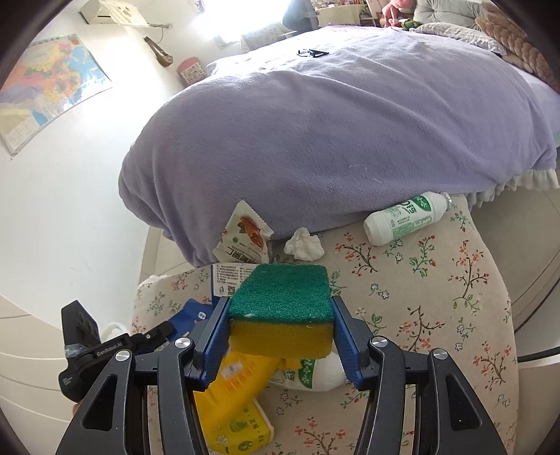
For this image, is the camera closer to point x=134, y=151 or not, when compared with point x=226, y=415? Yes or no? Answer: No.
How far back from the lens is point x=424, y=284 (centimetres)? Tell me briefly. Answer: Close to 19 cm.
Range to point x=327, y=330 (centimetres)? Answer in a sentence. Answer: That's 10 cm.
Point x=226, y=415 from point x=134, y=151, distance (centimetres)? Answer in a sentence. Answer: It comes to 35 cm.
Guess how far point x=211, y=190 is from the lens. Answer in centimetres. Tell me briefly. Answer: Maybe 24 cm.
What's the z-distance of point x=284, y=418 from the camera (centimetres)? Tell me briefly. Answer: Approximately 18 cm.
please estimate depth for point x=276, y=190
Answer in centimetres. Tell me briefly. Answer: 23 cm from the camera.
